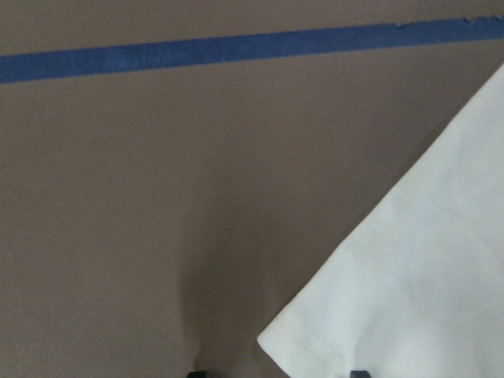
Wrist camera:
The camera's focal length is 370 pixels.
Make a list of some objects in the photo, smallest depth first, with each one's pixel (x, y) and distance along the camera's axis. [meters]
1. blue tape strip: [26, 67], 0.138 m
2. white cloth: [416, 290], 0.156 m

